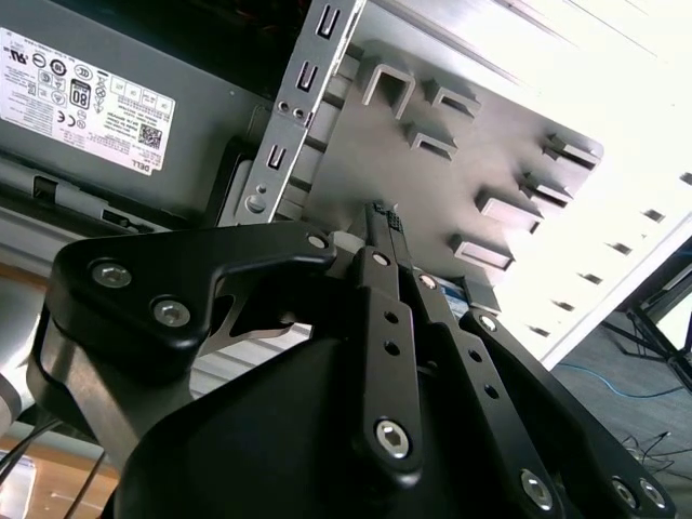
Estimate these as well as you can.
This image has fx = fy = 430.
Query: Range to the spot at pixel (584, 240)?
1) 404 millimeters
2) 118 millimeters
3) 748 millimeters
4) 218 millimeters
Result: 1)
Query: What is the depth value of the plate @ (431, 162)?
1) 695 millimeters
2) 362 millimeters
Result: 2)
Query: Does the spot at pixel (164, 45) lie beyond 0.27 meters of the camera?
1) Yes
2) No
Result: 2)
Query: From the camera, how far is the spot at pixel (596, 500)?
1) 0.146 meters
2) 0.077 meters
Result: 2)
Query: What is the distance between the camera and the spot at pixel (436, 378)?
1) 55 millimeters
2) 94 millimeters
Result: 2)
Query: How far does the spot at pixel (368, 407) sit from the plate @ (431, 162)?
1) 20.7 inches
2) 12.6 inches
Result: 2)
